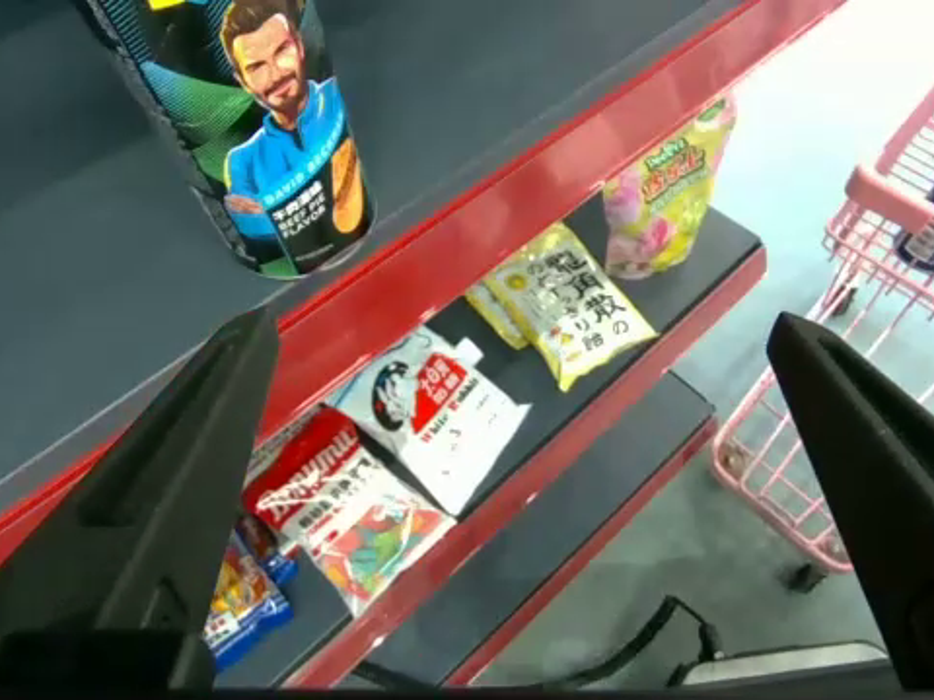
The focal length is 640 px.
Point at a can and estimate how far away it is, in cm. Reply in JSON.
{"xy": [228, 65], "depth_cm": 18.4}
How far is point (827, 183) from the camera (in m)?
1.386
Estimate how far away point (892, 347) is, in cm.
123.6
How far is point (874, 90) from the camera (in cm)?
151.3
